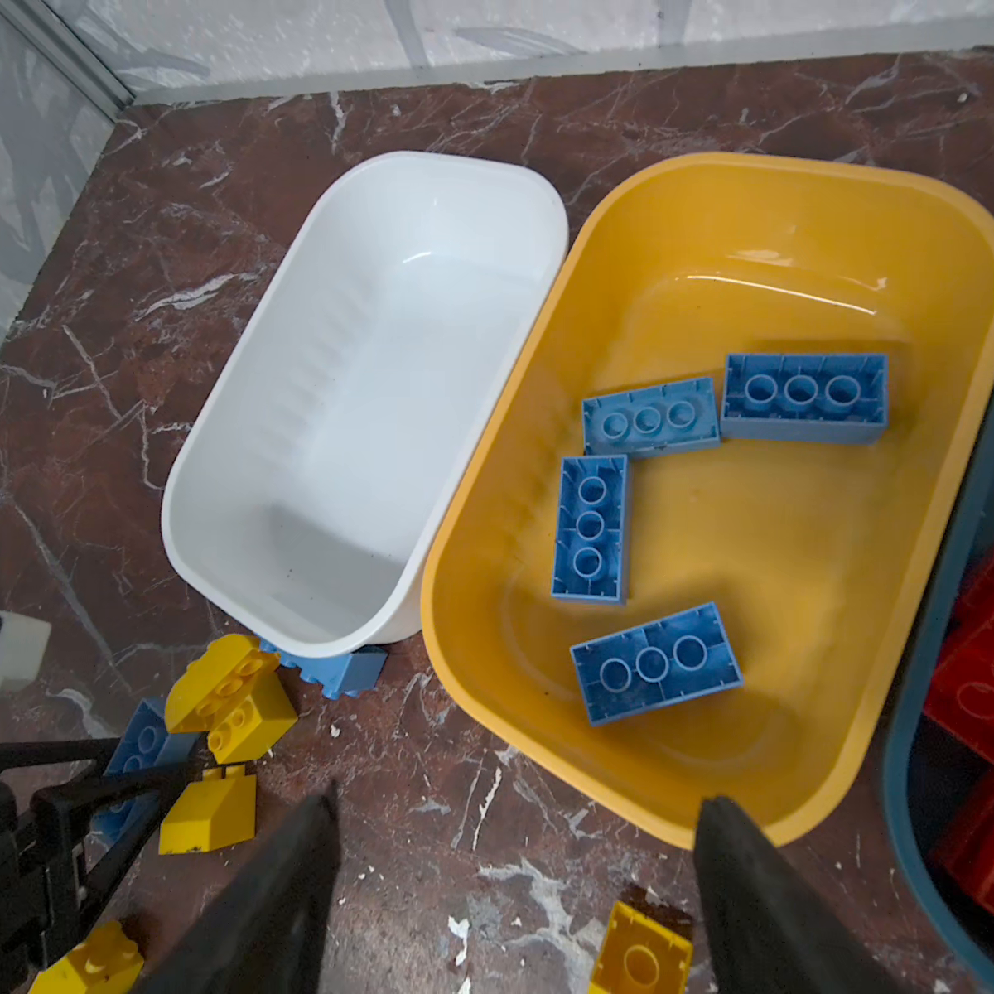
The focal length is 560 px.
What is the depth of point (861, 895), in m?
0.210
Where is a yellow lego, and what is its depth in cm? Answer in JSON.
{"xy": [206, 822], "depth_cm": 27.5}
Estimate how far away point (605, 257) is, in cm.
26.7
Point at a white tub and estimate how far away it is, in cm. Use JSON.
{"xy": [327, 450], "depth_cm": 35.3}
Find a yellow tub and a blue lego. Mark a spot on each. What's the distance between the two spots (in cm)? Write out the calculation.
Yellow tub: pixel (736, 253), depth ≈ 27.7 cm
Blue lego: pixel (658, 664), depth ≈ 23.4 cm
Gap in the image plane ≈ 18.5 cm
Depth gap = 27.7 - 23.4 = 4.3 cm
Total distance = √(gap in the image plane² + depth gap²) = √(18.5² + 4.3²) = 19.0 cm
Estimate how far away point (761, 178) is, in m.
0.238
